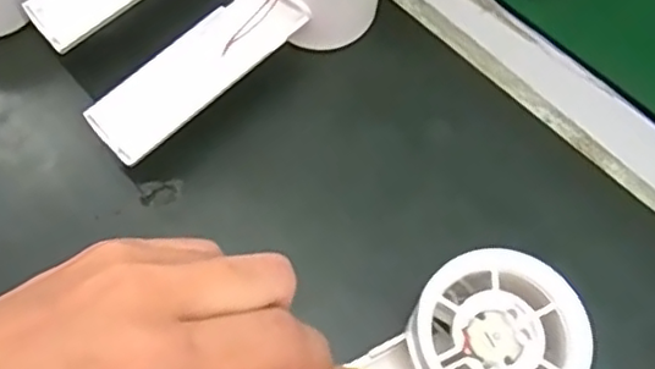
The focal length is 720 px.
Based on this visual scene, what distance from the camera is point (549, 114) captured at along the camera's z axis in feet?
1.156

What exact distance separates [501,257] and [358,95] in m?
0.118

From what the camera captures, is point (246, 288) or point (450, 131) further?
point (450, 131)

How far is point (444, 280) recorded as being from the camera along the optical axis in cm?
26.2

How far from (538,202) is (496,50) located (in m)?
0.081

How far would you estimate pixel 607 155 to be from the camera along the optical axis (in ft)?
1.128

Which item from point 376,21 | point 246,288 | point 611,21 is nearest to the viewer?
point 246,288

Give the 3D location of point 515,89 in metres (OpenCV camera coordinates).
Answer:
(0.090, -0.046, 0.357)

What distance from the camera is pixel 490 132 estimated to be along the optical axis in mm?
343

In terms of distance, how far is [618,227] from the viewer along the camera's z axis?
33.5 centimetres

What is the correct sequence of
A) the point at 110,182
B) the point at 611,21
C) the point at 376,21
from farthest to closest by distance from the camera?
the point at 611,21 > the point at 376,21 > the point at 110,182

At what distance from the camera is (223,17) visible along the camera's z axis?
12.97 inches

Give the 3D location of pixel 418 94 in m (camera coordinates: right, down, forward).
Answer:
(0.043, -0.043, 0.345)

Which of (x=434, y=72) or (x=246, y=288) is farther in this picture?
(x=434, y=72)

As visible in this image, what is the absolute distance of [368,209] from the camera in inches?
13.04

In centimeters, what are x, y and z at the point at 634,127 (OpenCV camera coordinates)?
(14.3, -2.7, 34.8)

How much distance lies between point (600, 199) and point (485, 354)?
0.116m

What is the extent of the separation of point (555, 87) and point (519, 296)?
0.135 metres

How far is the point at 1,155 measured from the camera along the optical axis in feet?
1.088

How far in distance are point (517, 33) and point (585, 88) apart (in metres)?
0.043

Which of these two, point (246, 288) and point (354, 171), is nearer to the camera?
point (246, 288)

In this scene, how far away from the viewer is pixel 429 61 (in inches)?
13.85
